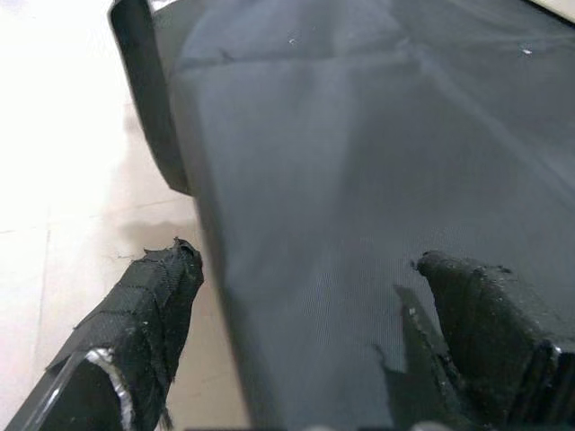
[request] Please determine whether the spot at pixel (418, 209) is closer to the camera than the spot at pixel (145, 284).
[reply] No
[request] Please determine whether the spot at pixel (543, 344) is closer to the camera than the spot at pixel (446, 199).
[reply] Yes
[request] Guess how far the spot at pixel (548, 224) is from the lens. In centimetres, please. Digits only.
[reply] 14.1
[request] Work out how far the spot at pixel (424, 214) is from the camera's viewpoint. In centimetres, please. Digits only.
[reply] 14.9
[request] What depth would a depth sensor at the camera report for the spot at pixel (300, 249)? In centimetres, please. Digits only.
[reply] 13.1
[request] Give the 3D distance separating the spot at pixel (543, 344) and the spot at pixel (418, 209). In centimetres, please. Digits only.
[reply] 9.2
